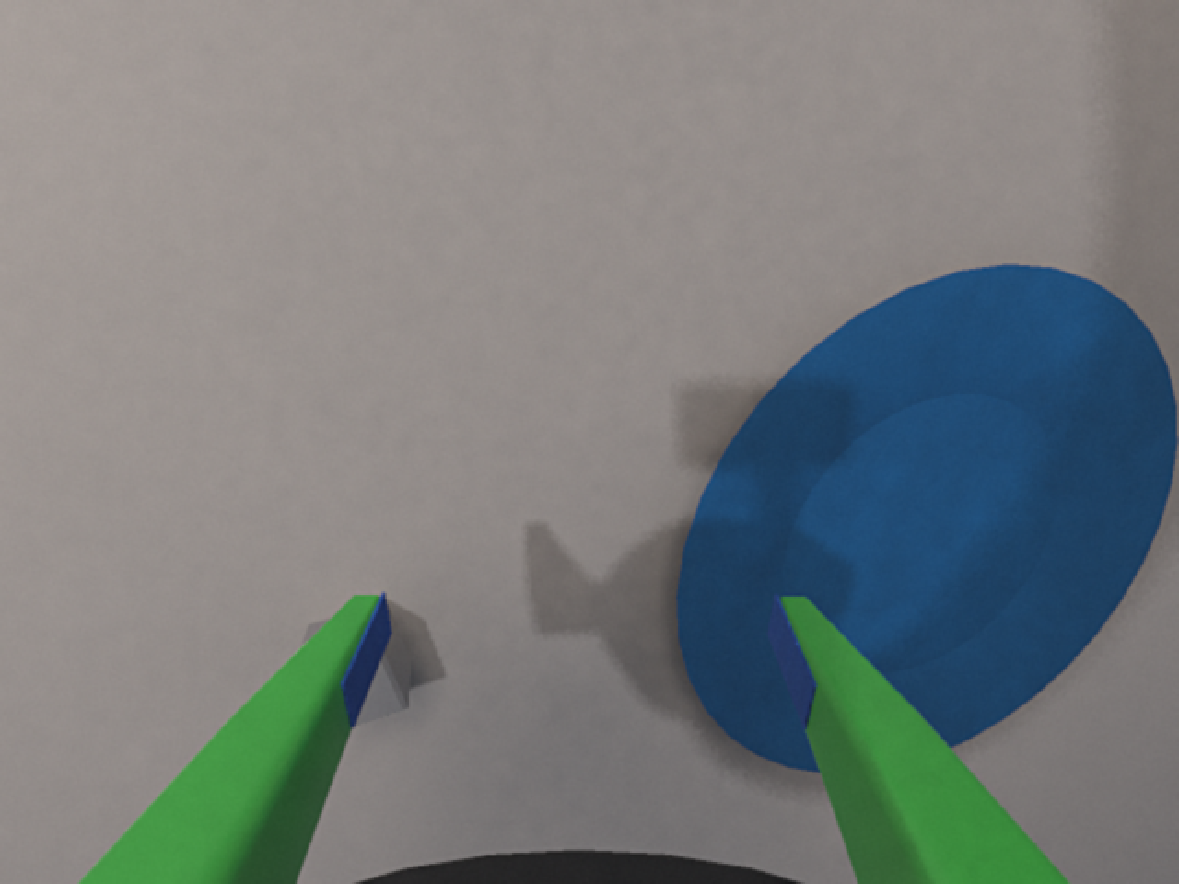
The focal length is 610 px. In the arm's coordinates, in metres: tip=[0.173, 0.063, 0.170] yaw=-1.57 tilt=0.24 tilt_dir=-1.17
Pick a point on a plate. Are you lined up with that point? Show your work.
Plate: pixel (934, 501)
Going straight down, the gripper lands at: (519, 444)
Error right in the image ≈ 0.185 m
Error up in the image ≈ -0.040 m
Image right, in the arm's axes = (cos(yaw), sin(yaw)) = (cos(-1.57), sin(-1.57)) = (0.001, -1.000)
Image up, in the arm's axes = (-sin(yaw), cos(yaw)) = (1.000, 0.001)
Move = error right · image right + error up · image up = 0.185 · (0.001, -1.000) + (-0.040) · (1.000, 0.001) = (-0.040, -0.185) m
Target = tip + move = (0.173, 0.063) + (-0.040, -0.185) = (0.133, -0.122) m
Length of the move = √((-0.040)² + (-0.185)²) = 0.189 m
Lined up (within 0.02 m)? 0.189 ≥ 0.02, so no
